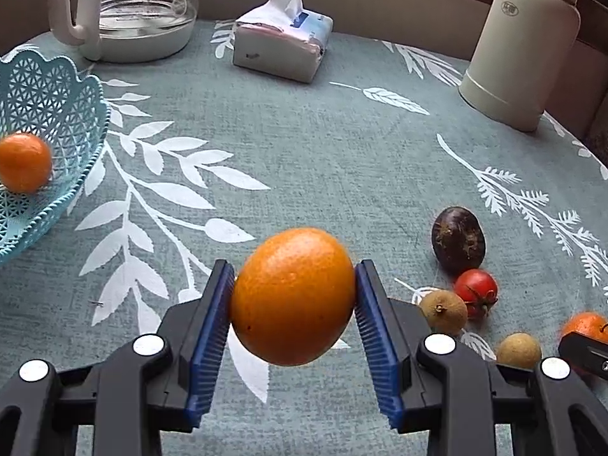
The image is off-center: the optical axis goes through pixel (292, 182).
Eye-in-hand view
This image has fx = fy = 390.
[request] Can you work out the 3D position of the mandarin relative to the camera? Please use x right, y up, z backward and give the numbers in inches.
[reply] (7.0, -3.6, -6.8)
